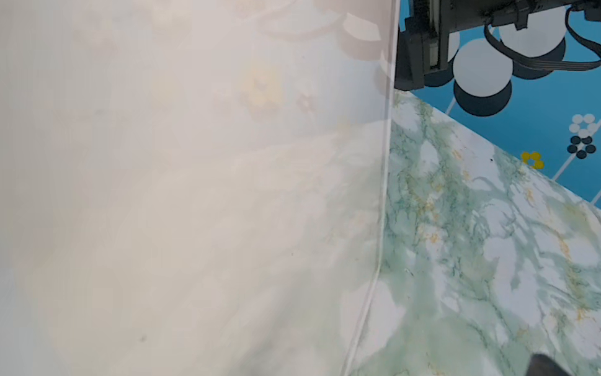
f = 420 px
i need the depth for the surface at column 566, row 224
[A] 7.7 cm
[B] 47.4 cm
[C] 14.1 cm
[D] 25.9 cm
B
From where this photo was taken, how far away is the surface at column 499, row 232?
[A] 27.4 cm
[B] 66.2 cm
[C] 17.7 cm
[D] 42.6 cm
D
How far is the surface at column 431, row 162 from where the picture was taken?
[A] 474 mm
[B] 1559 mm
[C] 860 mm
A
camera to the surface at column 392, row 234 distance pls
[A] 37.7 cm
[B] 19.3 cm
A
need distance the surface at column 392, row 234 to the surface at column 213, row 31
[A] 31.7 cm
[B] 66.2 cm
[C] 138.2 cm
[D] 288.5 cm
A
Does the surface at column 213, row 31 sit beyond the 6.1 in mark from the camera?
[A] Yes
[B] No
B
